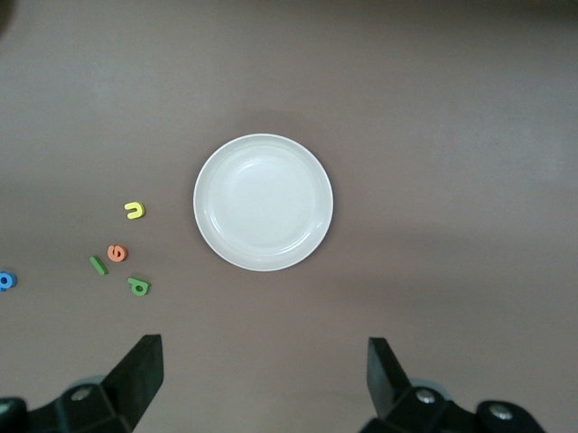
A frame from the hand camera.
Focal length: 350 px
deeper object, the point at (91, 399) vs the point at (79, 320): the point at (79, 320)
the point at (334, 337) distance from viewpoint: 559 millimetres
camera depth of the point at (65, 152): 510 millimetres
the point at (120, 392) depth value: 113 millimetres
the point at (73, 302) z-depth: 553 millimetres
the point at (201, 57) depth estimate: 486 millimetres
